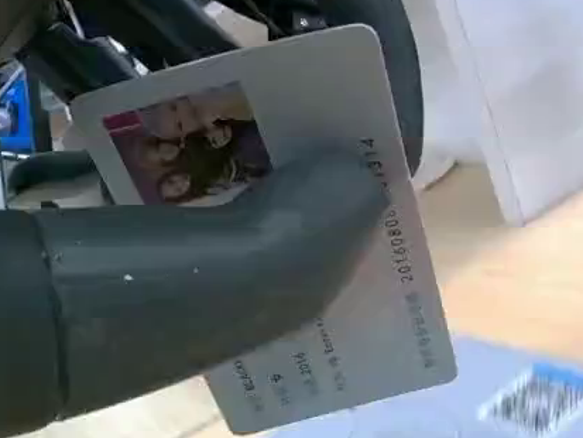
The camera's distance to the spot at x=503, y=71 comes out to 14.4 inches.
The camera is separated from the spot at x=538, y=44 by 15.0 inches.
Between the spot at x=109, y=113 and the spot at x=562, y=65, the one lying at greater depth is the spot at x=562, y=65.
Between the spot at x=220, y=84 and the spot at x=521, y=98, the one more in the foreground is the spot at x=220, y=84.
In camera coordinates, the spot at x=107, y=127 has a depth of 5.0 inches.
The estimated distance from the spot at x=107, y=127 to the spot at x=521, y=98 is 12.3 inches.
